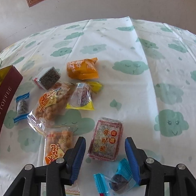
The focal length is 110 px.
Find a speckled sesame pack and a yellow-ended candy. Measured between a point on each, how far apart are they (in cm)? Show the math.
Speckled sesame pack: pixel (107, 138), depth ≈ 12.4 cm
Yellow-ended candy: pixel (82, 97), depth ≈ 15.6 cm
Gap in the image plane ≈ 6.1 cm
Depth gap = 15.6 - 12.4 = 3.2 cm
Straight-line distance = sqrt(gap in the image plane^2 + depth gap^2) = sqrt(6.1^2 + 3.2^2) = 6.9 cm
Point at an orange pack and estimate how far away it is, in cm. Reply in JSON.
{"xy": [82, 69], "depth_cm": 16.6}
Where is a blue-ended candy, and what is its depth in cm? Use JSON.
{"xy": [21, 107], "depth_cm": 16.4}
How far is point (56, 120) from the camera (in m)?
0.166
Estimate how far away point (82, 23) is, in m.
0.362
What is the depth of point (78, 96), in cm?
15.6
